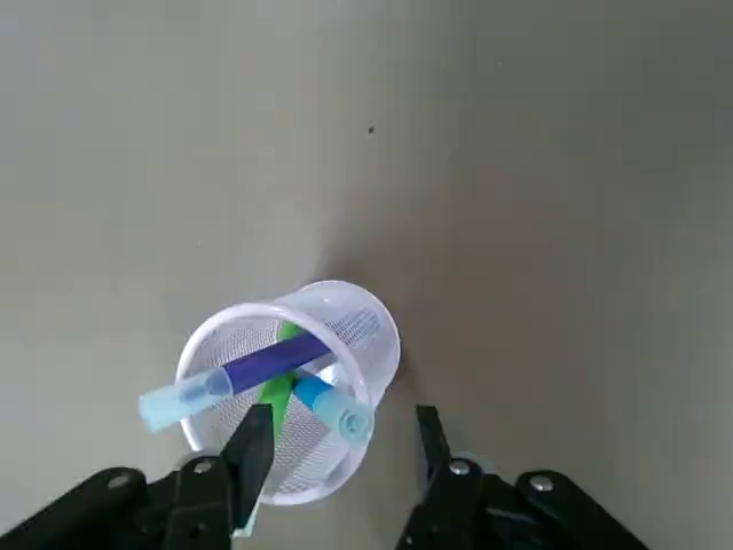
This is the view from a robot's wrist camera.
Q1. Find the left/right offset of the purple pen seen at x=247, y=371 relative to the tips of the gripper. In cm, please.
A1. Just about 4.8 cm left.

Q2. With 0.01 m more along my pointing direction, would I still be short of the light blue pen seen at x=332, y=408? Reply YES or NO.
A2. YES

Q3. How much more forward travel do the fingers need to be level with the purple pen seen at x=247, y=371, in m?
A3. Around 0.047 m forward.

